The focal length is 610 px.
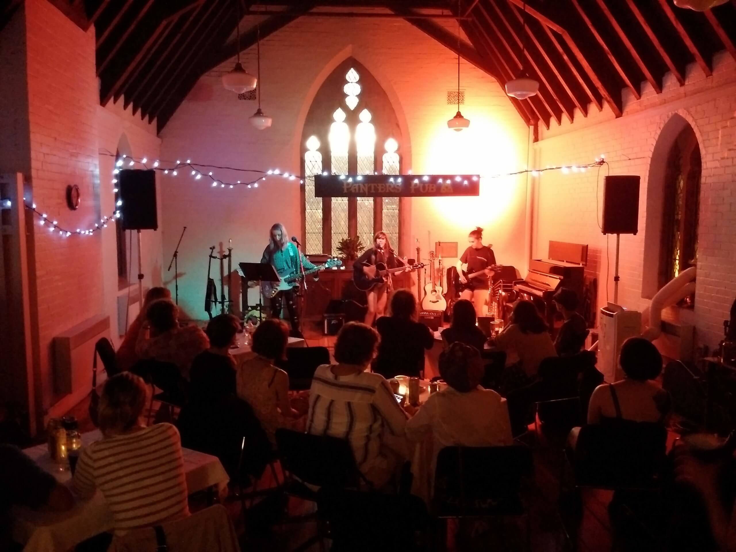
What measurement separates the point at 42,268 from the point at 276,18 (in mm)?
6463

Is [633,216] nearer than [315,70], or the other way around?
[633,216]

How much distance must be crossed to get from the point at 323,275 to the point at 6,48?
5.67m

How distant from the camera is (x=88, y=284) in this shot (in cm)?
637

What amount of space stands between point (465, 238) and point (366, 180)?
2.54m

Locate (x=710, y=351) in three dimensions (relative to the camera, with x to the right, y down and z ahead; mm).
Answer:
(3394, 748, 6031)

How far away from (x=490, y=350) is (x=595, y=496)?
3.84ft

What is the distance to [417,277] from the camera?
34.4ft

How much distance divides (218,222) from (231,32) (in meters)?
3.11

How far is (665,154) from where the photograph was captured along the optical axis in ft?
23.4

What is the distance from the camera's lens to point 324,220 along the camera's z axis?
10.9 m

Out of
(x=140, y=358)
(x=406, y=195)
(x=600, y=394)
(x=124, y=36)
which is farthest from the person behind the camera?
(x=406, y=195)

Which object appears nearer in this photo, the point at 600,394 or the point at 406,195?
the point at 600,394

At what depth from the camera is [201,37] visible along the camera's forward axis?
8.77 meters

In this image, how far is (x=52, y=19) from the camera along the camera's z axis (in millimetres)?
5309

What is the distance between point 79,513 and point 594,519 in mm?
2909

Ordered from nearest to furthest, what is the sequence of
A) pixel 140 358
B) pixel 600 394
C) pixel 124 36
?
1. pixel 600 394
2. pixel 140 358
3. pixel 124 36

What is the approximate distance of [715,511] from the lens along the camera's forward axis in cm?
217

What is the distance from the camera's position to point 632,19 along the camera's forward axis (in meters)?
6.67

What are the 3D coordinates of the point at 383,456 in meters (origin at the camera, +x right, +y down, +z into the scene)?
(0.08, 0.90, 3.04)

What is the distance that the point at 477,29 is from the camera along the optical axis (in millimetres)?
9766

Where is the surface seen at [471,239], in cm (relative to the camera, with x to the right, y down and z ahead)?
(161, -57, 948)

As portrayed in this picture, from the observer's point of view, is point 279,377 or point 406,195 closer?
point 279,377
